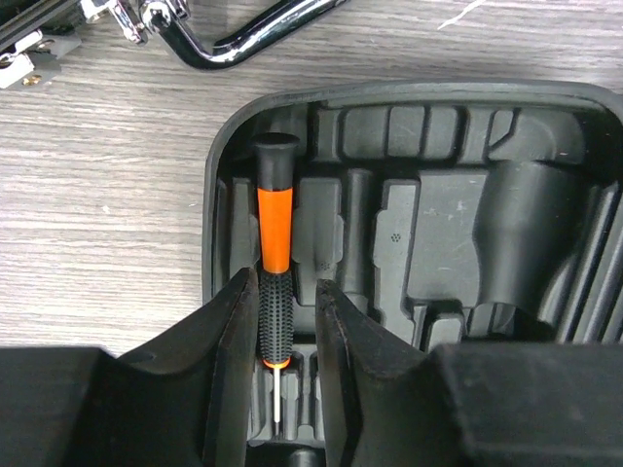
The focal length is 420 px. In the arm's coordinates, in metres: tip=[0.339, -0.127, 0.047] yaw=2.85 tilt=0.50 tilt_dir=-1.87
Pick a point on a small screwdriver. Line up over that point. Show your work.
Small screwdriver: pixel (274, 145)
Spot straight below the gripper: (283, 281)
Offset right in the picture ≈ -0.004 m
Offset up in the picture ≈ 0.050 m
Picture right, in the arm's axes = (cos(yaw), sin(yaw)) = (cos(2.85), sin(2.85)) = (-0.958, 0.287)
Picture up, in the arm's axes = (-sin(yaw), cos(yaw)) = (-0.287, -0.958)
Move = offset right · picture right + offset up · picture up = -0.004 · (-0.958, 0.287) + 0.050 · (-0.287, -0.958) = (-0.011, -0.049) m
Goal = tip + move = (0.339, -0.127) + (-0.011, -0.049) = (0.328, -0.176) m
Length of the move = √((-0.011)² + (-0.049)²) = 0.050 m
Lined up already (within 0.02 m)? 0.050 ≥ 0.02, so no
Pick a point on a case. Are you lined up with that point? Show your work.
Case: pixel (497, 224)
Spot straight below the gripper: (283, 281)
Offset right in the picture ≈ 0.083 m
Offset up in the picture ≈ 0.016 m
Picture right, in the arm's axes = (cos(yaw), sin(yaw)) = (cos(2.85), sin(2.85)) = (-0.958, 0.287)
Picture up, in the arm's axes = (-sin(yaw), cos(yaw)) = (-0.287, -0.958)
Move = offset right · picture right + offset up · picture up = 0.083 · (-0.958, 0.287) + 0.016 · (-0.287, -0.958) = (-0.084, 0.008) m
Goal = tip + move = (0.339, -0.127) + (-0.084, 0.008) = (0.255, -0.119) m
Length of the move = √((-0.084)² + 0.008²) = 0.084 m
Lined up (within 0.02 m)? 0.084 ≥ 0.02, so no
